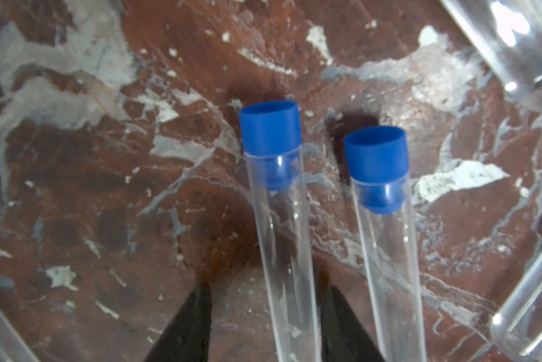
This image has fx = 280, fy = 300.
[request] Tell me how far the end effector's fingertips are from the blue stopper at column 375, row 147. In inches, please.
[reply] about 2.5 inches
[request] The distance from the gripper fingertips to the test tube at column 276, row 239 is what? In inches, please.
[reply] about 0.9 inches
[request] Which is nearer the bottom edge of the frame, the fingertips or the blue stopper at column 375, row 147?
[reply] the fingertips
